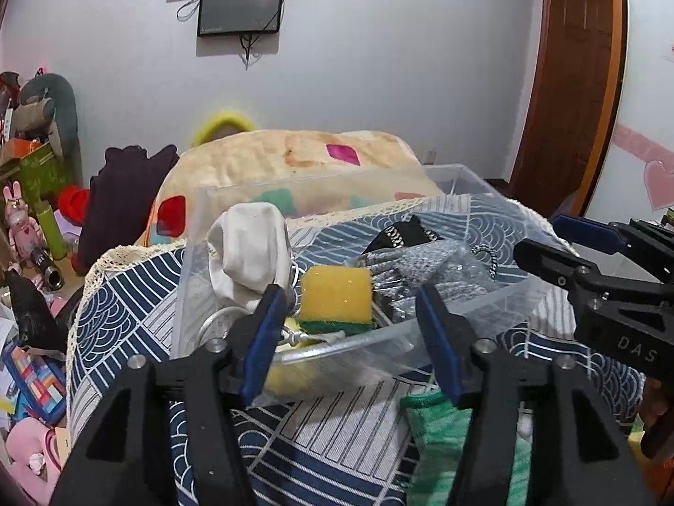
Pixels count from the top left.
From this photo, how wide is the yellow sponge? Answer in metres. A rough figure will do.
0.03 metres.
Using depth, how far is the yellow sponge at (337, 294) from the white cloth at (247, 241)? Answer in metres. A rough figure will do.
0.07 metres.
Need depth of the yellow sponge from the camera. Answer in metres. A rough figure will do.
0.12 metres.
